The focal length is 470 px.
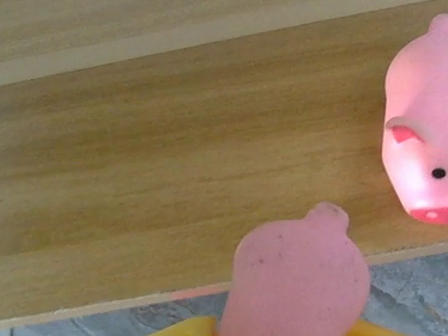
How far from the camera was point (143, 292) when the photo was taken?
0.126 meters

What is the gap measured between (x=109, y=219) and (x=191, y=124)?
3.7 centimetres

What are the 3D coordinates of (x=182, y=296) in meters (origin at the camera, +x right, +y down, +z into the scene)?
(-0.011, 0.034, 0.127)

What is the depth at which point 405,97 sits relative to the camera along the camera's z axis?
0.356 feet

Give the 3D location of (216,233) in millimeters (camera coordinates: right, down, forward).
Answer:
(-2, 18, 128)

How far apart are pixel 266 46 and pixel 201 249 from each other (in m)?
0.068

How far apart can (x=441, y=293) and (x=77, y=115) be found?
0.218 meters

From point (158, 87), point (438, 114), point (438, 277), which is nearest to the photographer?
point (438, 114)

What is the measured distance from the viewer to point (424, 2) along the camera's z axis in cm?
14.5

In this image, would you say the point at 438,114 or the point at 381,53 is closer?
the point at 438,114

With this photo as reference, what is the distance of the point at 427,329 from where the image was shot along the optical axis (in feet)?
0.824

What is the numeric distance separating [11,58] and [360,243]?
133 mm

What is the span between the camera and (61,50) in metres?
0.166

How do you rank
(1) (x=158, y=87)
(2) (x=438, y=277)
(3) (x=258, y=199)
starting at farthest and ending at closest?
(2) (x=438, y=277) > (1) (x=158, y=87) > (3) (x=258, y=199)

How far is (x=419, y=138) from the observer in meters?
0.105

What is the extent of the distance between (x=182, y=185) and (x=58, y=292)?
44mm

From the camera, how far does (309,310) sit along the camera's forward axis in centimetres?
7.5

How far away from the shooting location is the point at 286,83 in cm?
14.3

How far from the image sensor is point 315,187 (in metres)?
0.128

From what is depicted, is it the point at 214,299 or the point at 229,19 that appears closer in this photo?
the point at 229,19

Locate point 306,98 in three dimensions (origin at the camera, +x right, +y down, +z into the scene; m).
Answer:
(0.025, -0.021, 0.139)

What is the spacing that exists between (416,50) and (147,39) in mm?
89

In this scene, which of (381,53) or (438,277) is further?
(438,277)
